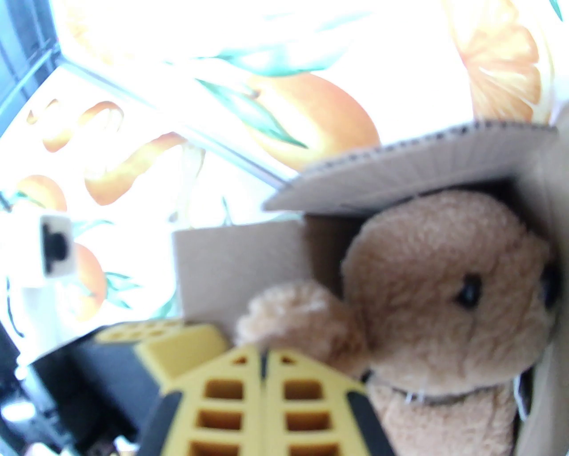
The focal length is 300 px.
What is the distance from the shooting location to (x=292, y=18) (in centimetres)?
31.2

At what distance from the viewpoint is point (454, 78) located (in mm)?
270

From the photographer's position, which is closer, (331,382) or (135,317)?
(331,382)

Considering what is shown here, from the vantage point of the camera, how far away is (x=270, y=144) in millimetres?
592

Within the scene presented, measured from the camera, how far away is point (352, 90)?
0.380m

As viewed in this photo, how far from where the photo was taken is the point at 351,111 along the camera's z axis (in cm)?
41.8

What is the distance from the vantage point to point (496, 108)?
26.4cm

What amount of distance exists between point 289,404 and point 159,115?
68.4 cm

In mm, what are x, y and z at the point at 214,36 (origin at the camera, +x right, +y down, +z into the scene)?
(-81, -274, 390)

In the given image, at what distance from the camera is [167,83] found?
0.547 metres

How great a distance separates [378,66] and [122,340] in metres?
0.383

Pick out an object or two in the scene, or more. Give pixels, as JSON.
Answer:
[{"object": "tan plush teddy bear", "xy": [444, 289]}]

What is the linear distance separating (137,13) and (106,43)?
161 mm

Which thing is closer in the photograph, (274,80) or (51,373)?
(51,373)

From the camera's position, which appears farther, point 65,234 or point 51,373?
point 65,234

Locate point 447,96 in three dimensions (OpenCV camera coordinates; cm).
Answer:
(23.2, -15.0, 30.0)

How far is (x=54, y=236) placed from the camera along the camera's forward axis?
0.425 ft

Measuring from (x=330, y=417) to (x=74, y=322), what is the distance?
62.9 centimetres
